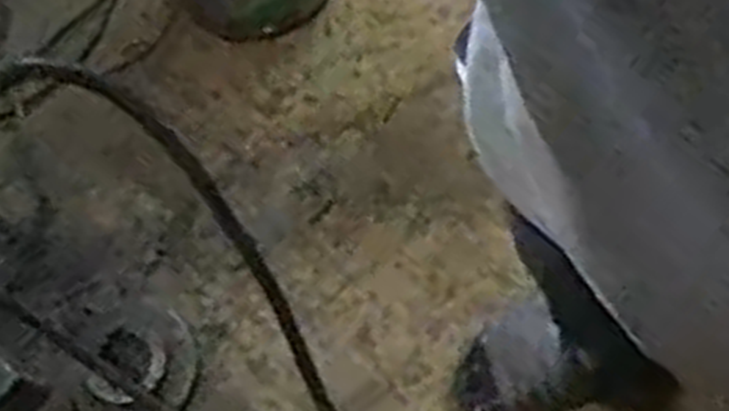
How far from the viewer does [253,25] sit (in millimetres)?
1331

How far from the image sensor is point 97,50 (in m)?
1.389

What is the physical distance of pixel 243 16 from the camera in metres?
1.314

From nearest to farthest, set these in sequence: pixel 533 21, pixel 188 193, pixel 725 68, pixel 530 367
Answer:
pixel 725 68
pixel 533 21
pixel 530 367
pixel 188 193

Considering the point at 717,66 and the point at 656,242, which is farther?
the point at 656,242

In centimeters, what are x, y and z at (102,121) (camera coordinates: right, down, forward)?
(-29.1, -9.3, 133.2)

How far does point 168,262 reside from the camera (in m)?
1.308

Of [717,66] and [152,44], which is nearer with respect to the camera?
[717,66]

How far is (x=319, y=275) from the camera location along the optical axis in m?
1.313

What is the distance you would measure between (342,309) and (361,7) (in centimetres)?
35.3

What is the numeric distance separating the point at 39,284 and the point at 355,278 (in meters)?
0.336

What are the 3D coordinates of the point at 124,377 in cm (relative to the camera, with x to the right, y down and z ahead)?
(-24.9, 17.8, 125.3)

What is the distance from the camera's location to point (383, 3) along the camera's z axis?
1391 millimetres

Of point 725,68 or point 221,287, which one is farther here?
point 221,287

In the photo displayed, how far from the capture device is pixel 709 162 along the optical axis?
28.2 cm

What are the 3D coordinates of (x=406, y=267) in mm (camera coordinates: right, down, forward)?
(46, 67, 1306)

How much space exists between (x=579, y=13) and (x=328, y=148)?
107.6 centimetres

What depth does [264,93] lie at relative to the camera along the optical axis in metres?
1.368

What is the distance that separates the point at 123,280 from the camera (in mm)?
1295

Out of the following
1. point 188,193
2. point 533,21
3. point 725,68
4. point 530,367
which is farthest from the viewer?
point 188,193

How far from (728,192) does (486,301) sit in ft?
3.239

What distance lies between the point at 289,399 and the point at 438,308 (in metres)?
0.184

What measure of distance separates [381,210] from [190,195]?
0.213 metres
